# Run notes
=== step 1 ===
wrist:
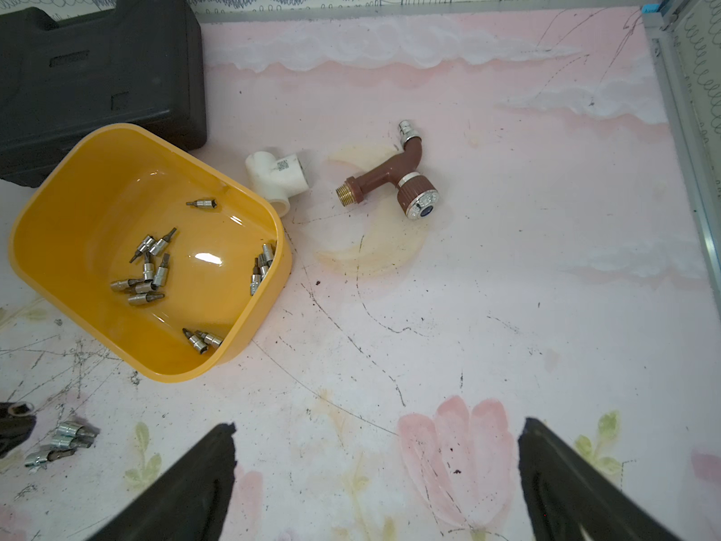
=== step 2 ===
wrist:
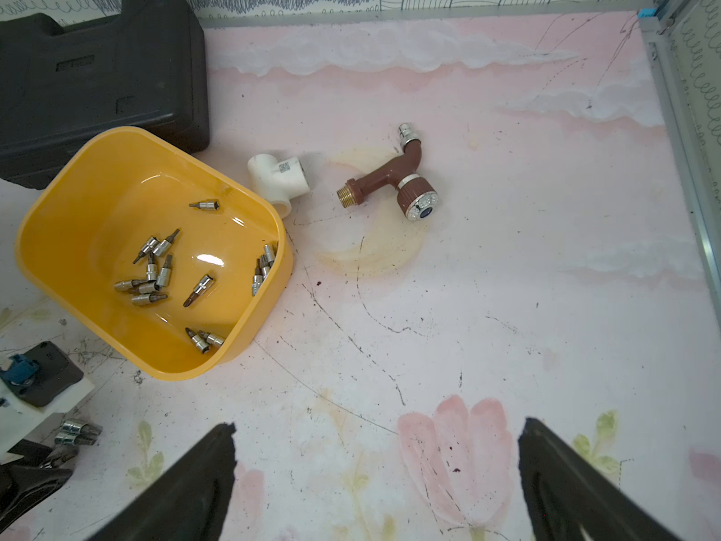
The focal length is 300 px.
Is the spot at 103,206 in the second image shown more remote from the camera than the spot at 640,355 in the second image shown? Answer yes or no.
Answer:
yes
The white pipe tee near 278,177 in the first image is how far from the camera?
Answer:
I'd estimate 12.3 in.
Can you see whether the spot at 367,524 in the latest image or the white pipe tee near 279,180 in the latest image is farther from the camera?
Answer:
the white pipe tee near 279,180 in the latest image
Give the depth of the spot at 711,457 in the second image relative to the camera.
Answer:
9.9 in or so.
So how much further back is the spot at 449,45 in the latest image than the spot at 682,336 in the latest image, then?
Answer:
Roughly 4.2 in farther from the camera.
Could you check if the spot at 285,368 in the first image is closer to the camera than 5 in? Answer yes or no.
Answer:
no
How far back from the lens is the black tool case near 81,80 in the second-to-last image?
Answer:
Estimated at 13.0 in.
